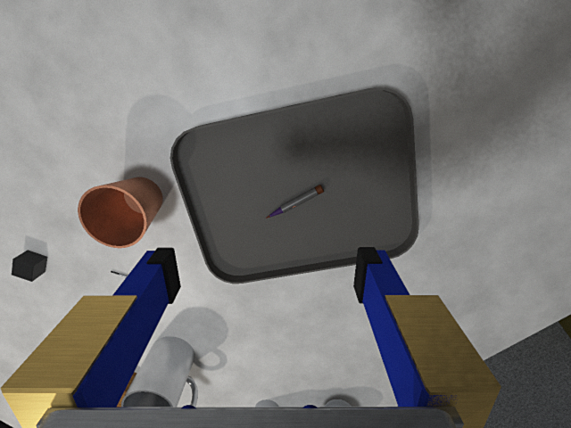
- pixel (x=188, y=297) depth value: 19.7 inches.
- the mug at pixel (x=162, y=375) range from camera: 18.3 inches.
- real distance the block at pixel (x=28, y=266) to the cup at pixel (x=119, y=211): 6.7 inches.
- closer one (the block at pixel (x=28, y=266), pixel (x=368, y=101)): Pixel (x=368, y=101).
